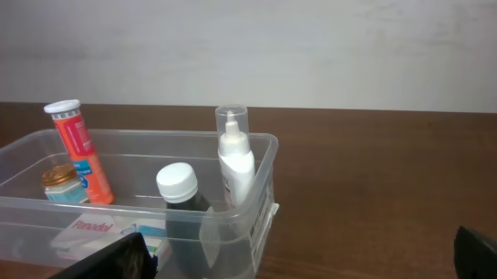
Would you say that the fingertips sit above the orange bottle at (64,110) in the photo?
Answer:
no
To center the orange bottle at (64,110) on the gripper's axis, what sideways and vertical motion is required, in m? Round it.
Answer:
left by 0.25 m, down by 0.04 m
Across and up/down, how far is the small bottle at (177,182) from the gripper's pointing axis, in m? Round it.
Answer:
left by 0.09 m, down by 0.06 m
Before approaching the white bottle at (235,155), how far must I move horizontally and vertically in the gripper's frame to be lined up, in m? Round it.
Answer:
left by 0.05 m, down by 0.06 m
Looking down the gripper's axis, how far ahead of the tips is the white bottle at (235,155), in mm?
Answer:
174 mm
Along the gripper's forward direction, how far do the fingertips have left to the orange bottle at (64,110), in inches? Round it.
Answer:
9 in
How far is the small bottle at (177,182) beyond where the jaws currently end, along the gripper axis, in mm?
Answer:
126 mm
